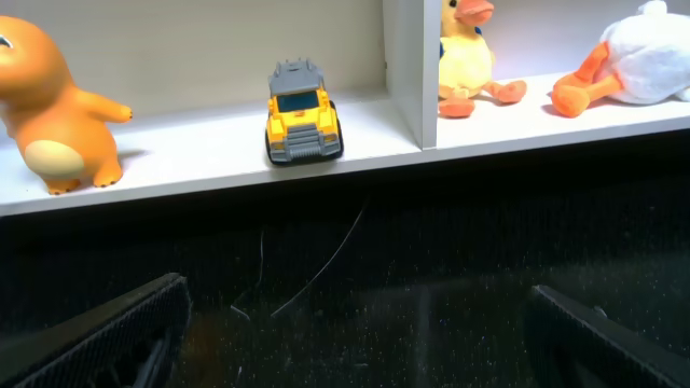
Between the spot at pixel <242, 44> and the spot at pixel <341, 276>, the lens is nearest to the spot at pixel <341, 276>.
For the spot at pixel <458, 272> versus the spot at pixel <292, 366>, closer to the camera is the spot at pixel <292, 366>.
In camera coordinates, the spot at pixel <123, 93> has a depth of 44.1 cm.
The spot at pixel <242, 44> and the spot at pixel <208, 95> are 8.0 cm apart.
In this image, the depth of the spot at pixel <208, 95> is roughly 45.0 cm.
As the crow flies, the spot at pixel <458, 272> to the spot at pixel <341, 276> is 10.2 cm.
The straight-line distance between the spot at pixel <292, 366> and the spot at pixel <123, 93> is 39.9 cm.
The spot at pixel <577, 91> is at a depth of 30.8 cm.
